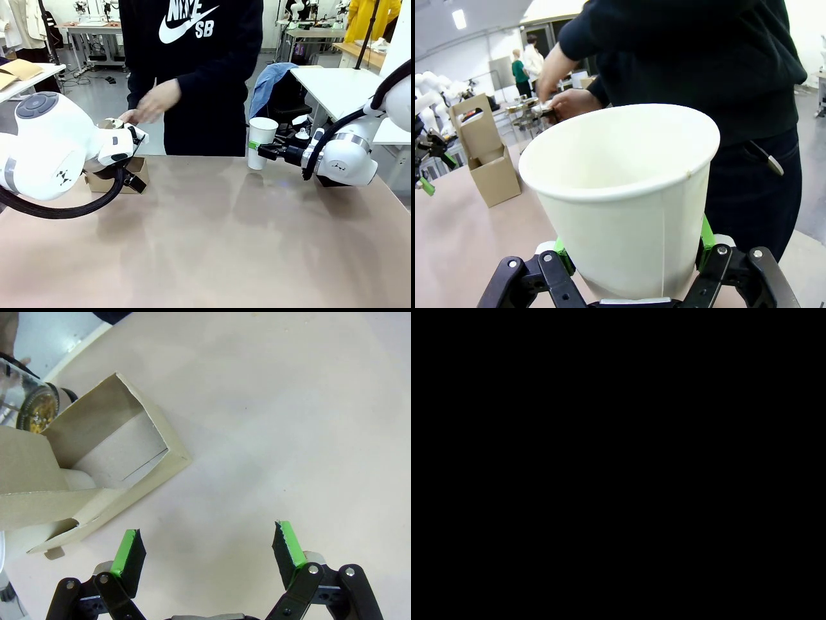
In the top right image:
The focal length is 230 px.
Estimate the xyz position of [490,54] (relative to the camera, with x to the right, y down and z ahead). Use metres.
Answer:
(-3.385, -2.720, 5.016)

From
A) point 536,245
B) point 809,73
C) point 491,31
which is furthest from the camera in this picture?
point 491,31

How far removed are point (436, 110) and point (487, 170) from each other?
8.508ft

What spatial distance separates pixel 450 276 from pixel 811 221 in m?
1.843

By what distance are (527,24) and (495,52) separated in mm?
1122

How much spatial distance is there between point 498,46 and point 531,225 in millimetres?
6387

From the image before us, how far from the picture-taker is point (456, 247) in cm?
32.5

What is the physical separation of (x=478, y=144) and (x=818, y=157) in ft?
9.009

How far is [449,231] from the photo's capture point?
14.61 inches

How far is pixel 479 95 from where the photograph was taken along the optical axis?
43.9cm

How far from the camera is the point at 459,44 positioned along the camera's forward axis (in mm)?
4430

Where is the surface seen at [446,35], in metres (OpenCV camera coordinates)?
(-3.865, -2.757, 3.595)

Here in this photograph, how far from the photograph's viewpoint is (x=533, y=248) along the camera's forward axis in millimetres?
310

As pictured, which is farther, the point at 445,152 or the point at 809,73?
the point at 809,73

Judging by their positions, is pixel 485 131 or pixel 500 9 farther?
pixel 500 9

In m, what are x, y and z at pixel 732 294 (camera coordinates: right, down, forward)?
(0.114, 0.137, 0.190)

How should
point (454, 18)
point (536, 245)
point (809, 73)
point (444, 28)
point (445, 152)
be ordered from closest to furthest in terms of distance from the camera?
point (536, 245)
point (445, 152)
point (454, 18)
point (444, 28)
point (809, 73)

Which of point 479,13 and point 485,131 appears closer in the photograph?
point 485,131

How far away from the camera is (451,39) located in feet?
13.337

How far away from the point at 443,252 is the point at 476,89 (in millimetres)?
6171

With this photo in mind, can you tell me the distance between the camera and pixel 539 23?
5.398 meters

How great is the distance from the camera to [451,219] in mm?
410

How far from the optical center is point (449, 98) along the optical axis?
1.703 m
